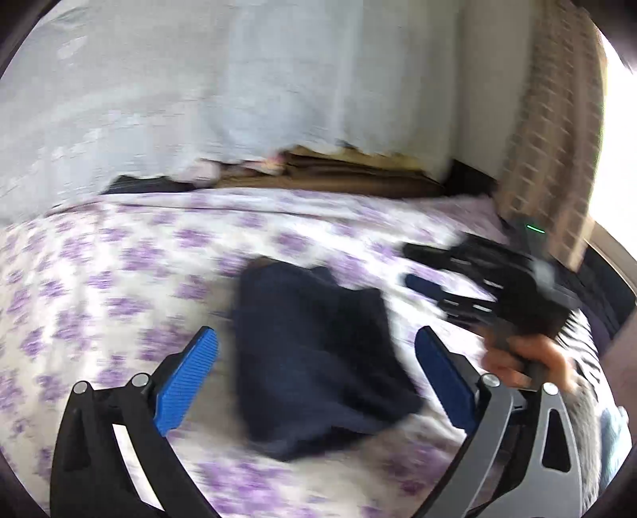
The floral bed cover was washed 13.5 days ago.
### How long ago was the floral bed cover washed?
13.5 days ago

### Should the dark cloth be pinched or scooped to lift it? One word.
Pinched

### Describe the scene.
A dark navy cloth lies on a white bedspread with a purple floral pattern, with a gripper's two blue-padded jaws in the foreground. On the right, a hand holds a black handheld device with a small green light. A pale sheet hangs behind the bed, and a patterned curtain hangs beside a bright window.

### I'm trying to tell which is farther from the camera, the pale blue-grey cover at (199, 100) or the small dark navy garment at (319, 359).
the pale blue-grey cover

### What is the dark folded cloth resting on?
A floral bed cover

